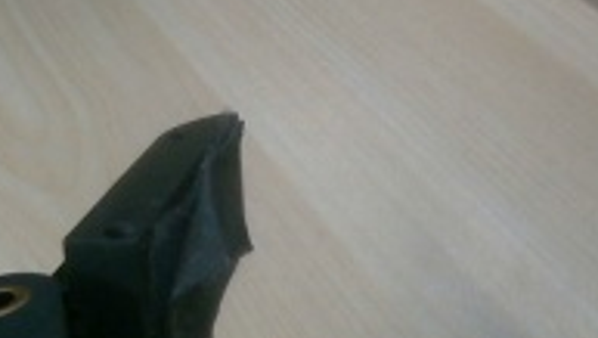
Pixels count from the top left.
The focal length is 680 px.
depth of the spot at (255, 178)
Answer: Approximately 18.4 centimetres.
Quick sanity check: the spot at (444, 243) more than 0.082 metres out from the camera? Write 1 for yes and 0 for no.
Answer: 1
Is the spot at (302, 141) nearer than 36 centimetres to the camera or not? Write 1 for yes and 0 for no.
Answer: 1
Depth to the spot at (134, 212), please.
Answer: Approximately 7.5 centimetres.
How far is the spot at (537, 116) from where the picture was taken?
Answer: Approximately 17.6 centimetres.
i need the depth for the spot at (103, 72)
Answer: Approximately 21.6 centimetres.
